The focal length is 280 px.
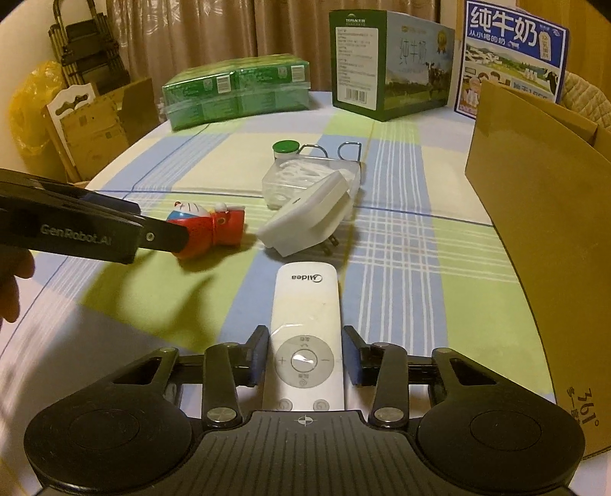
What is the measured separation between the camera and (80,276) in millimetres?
214

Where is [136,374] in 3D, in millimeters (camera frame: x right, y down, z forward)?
(-50, 33, 70)

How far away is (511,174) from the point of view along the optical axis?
7.64 inches

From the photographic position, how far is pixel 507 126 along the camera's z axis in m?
0.187

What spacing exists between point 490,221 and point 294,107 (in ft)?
1.284

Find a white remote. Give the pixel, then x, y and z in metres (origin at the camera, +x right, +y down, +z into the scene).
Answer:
(306, 305), at (0.001, 0.022, 0.155)

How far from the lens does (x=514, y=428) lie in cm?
4.2

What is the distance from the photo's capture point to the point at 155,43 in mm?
1117

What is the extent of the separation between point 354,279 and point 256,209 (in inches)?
4.81

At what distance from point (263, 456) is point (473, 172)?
1.125 ft

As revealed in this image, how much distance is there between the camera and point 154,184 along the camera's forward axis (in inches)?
12.63

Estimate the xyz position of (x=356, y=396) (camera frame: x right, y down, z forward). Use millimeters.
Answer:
(26, 66, 130)

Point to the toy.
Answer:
(214, 225)

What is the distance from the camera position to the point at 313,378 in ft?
0.397

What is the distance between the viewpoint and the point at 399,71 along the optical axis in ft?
1.245

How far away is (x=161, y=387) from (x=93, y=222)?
0.072 meters

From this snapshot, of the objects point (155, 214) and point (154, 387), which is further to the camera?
point (155, 214)

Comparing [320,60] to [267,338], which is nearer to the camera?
[267,338]

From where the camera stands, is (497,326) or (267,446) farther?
(497,326)
